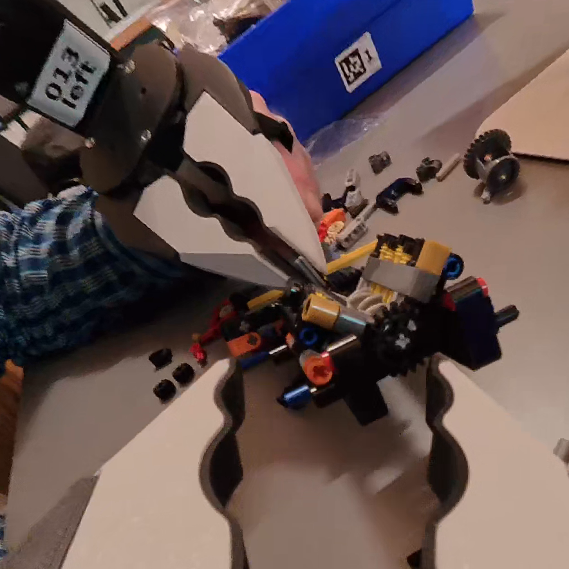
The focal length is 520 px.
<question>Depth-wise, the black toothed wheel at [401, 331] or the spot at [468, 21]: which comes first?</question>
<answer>The black toothed wheel at [401, 331].</answer>
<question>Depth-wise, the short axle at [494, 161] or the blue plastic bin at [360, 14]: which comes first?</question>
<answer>The short axle.</answer>
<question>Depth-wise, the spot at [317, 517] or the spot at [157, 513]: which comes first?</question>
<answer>The spot at [157, 513].</answer>
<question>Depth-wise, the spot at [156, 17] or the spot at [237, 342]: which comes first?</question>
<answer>The spot at [237, 342].</answer>
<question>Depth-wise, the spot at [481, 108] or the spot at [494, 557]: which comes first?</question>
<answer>The spot at [494, 557].</answer>
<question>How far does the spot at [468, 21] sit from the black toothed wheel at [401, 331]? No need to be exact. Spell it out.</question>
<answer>Five hundred eleven millimetres.</answer>
